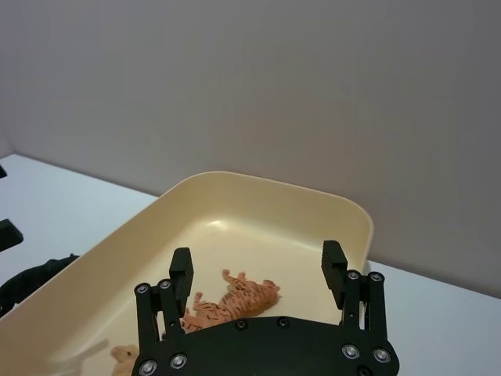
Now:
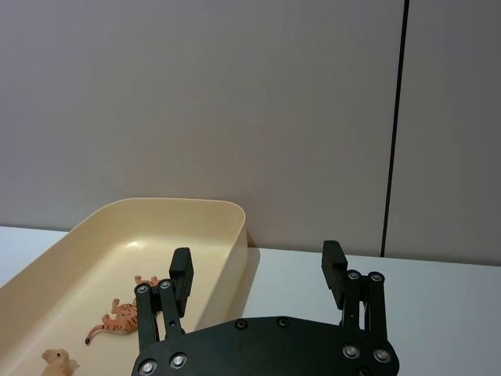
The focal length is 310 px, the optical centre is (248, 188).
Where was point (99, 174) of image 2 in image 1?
[189, 137]
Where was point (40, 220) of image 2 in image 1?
[116, 176]
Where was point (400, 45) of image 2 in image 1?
out of view
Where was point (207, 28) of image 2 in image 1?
out of view
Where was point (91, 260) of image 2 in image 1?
[169, 236]
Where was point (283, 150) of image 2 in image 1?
[450, 144]
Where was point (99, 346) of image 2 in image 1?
hidden
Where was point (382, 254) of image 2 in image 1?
out of view
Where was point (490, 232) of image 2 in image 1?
out of view
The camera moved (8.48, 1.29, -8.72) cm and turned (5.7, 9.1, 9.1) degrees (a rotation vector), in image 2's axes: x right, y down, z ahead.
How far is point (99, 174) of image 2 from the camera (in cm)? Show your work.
In image 1: (189, 137)
Lens distortion: small
Without the rotation = (189, 137) rotated by (-5.7, -9.1, -9.1) degrees = (132, 181)
Parallax in x = 132 - 99 = 33 px
Pixels from centre = 132 - 248 = -116 px
Depth = (focal length * move right - pixels from centre * move ahead) / parallax = (310 * 8.48 - (-116) * (-8.72)) / 33 = (2628.8 - 1011.52) / 33 = 1617.28 / 33 = 49.0 cm
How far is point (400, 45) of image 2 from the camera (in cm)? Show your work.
In image 1: out of view, so can't triangulate
Depth: about 30.5 cm
